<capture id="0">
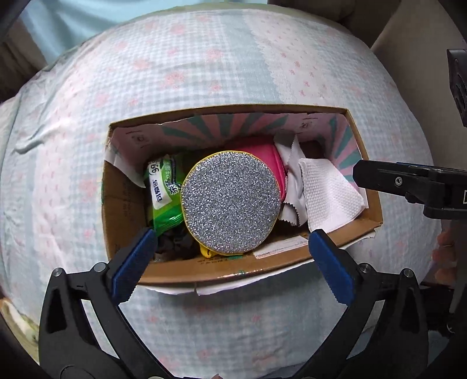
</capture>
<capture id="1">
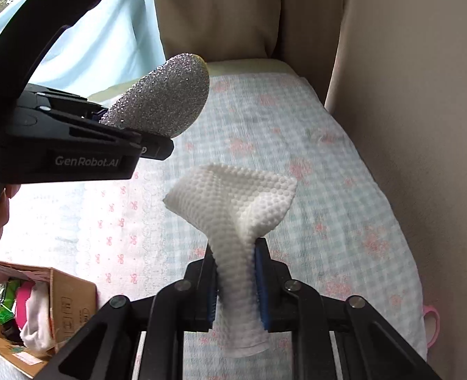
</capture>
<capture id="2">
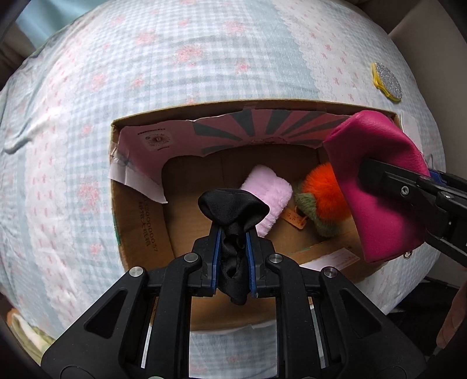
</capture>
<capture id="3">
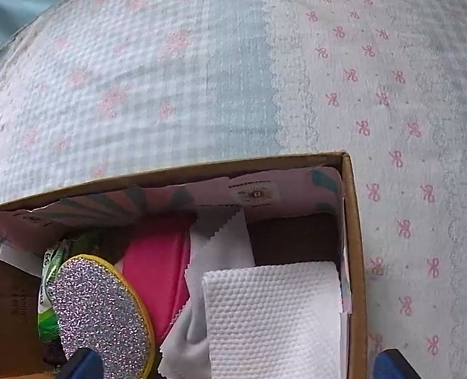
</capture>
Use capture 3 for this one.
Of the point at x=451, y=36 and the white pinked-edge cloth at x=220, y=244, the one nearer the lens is the white pinked-edge cloth at x=220, y=244.
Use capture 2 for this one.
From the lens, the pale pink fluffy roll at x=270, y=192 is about 18.1 centimeters away.
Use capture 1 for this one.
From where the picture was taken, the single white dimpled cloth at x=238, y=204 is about 13.3 centimeters away.
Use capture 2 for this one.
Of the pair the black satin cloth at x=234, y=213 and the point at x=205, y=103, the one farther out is the point at x=205, y=103.
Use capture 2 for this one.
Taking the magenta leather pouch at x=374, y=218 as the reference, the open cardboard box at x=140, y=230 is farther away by 5.5 centimeters.
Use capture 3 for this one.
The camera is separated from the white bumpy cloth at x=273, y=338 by 18.8 centimeters.
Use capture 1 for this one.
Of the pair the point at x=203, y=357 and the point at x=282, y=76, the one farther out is the point at x=282, y=76.
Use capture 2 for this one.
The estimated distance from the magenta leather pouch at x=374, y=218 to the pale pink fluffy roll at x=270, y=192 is 11.1 centimeters.
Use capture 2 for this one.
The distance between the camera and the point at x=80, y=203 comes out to 19.3 centimeters.
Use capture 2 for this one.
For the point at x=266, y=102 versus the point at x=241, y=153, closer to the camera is the point at x=266, y=102.
